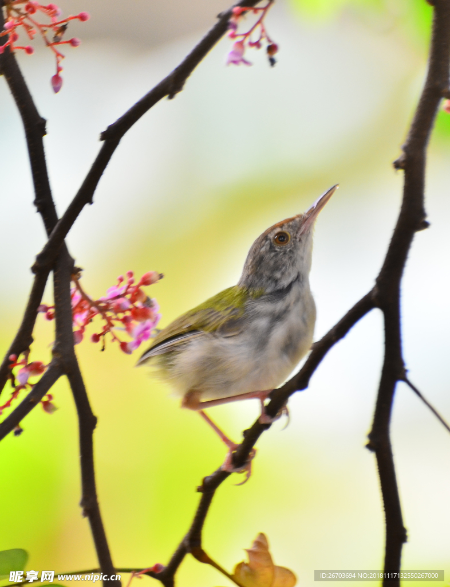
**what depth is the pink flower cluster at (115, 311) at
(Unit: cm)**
The depth is 21.4 cm.

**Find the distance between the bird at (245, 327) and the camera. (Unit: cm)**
That's 24.6 cm.

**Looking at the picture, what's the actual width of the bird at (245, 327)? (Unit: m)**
Somewhere near 0.034 m.

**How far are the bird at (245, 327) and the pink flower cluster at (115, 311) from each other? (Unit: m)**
Just about 0.047 m.

